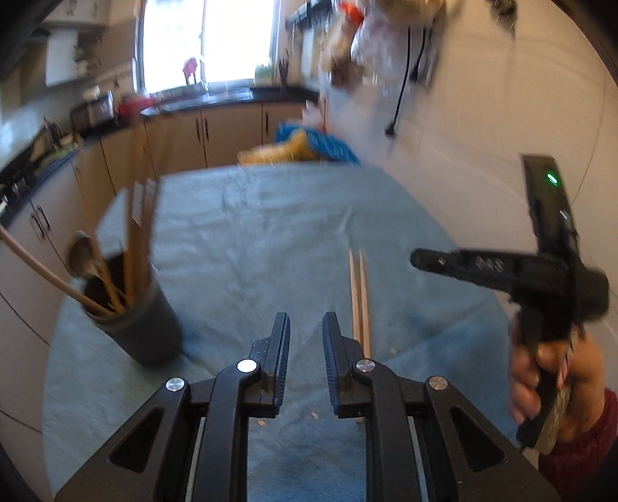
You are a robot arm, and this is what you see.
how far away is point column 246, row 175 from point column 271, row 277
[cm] about 30.6cm
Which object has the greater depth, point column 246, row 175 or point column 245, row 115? point column 245, row 115
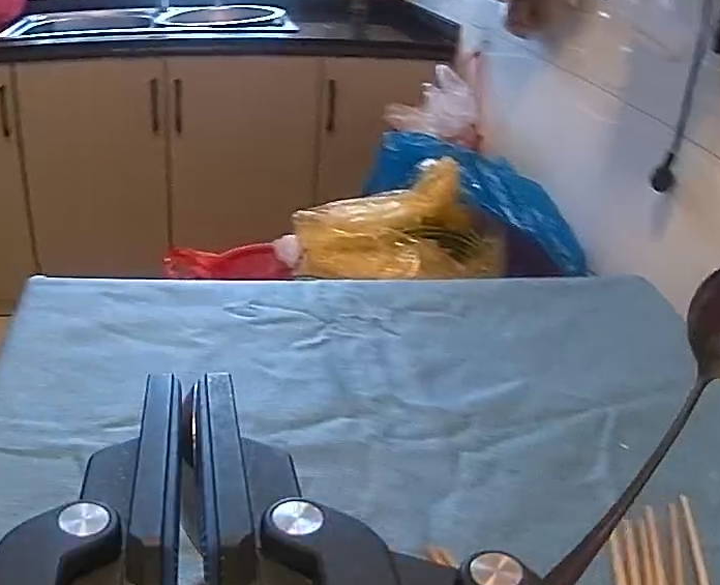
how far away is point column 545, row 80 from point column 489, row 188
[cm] about 26.2cm
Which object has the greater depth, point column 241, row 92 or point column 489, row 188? point column 241, row 92
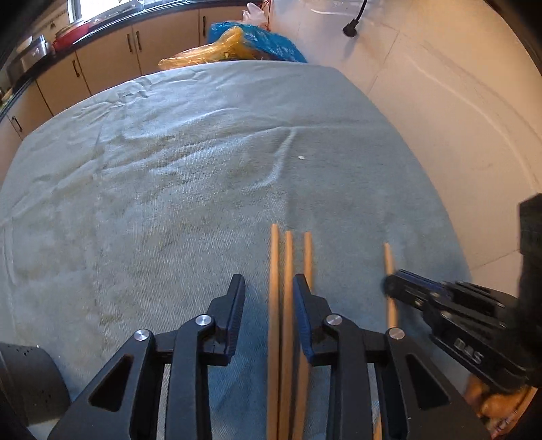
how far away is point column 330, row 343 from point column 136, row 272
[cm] about 13.8cm
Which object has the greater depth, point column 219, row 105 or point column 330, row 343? point column 219, row 105
